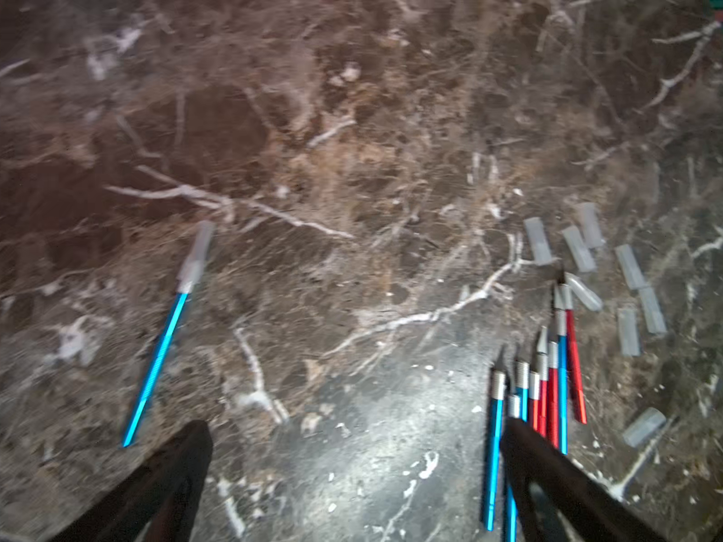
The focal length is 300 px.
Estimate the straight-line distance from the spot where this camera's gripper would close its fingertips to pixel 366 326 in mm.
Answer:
144

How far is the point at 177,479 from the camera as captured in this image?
0.262 ft

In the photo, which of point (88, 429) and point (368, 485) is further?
point (368, 485)

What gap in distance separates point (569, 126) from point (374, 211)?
0.220m

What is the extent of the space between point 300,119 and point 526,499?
24.4 centimetres

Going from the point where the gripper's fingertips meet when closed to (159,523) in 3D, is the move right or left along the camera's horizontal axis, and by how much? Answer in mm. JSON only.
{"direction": "left", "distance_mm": 50}

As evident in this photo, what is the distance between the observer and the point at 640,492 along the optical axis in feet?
0.976

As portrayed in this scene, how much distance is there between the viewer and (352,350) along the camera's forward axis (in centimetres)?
23.6

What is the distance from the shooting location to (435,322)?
255mm

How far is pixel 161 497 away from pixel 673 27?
0.577 meters

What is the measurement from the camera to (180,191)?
8.28 inches

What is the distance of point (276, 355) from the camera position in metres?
0.222

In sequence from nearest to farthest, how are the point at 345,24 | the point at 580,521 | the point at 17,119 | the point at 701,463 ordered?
the point at 580,521 → the point at 17,119 → the point at 345,24 → the point at 701,463

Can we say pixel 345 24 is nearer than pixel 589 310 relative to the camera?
Yes

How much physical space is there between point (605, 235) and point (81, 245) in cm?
43.9

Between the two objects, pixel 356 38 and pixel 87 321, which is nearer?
pixel 87 321

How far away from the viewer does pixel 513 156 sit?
28.2cm

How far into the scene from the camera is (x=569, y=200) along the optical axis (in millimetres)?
296

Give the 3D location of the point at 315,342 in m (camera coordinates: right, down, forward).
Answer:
(-0.035, 0.050, 0.229)

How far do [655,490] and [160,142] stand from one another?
1.691 feet

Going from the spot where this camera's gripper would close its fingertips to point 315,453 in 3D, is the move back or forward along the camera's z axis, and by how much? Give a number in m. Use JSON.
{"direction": "forward", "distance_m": 0.129}

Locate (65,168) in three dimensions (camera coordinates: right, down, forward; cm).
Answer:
(-19.5, -6.4, 19.4)

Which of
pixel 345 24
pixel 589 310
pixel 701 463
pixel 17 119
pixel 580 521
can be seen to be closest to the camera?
pixel 580 521

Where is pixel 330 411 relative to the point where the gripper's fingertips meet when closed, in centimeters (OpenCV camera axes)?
(-2.1, 5.0, 13.3)

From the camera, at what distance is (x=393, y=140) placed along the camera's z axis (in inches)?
9.98

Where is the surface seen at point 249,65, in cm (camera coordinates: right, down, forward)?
(-8.6, -14.7, 22.6)

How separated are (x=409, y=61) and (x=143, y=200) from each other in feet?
0.773
